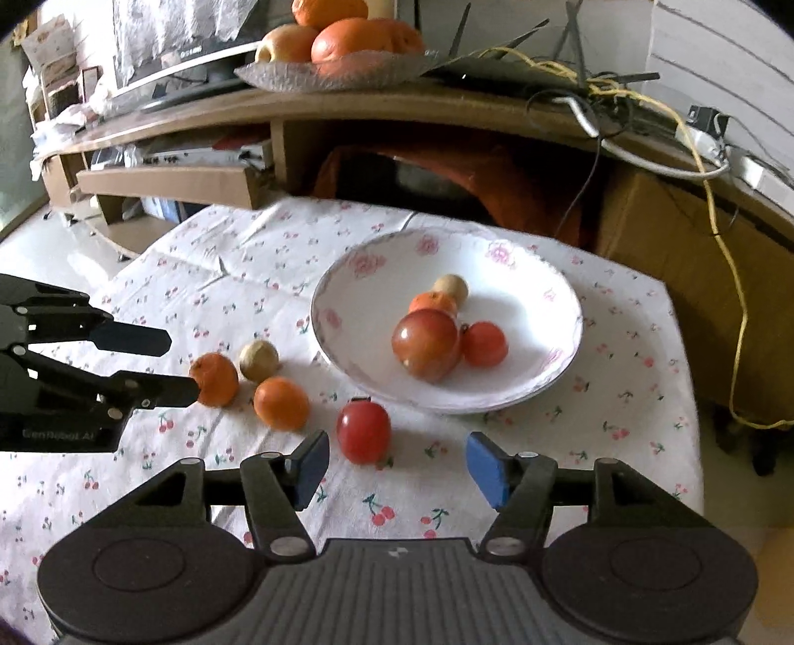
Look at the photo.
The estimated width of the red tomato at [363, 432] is 3.0 centimetres.
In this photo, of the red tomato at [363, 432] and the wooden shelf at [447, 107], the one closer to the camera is the red tomato.
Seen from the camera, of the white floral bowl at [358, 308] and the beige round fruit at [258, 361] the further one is the white floral bowl.
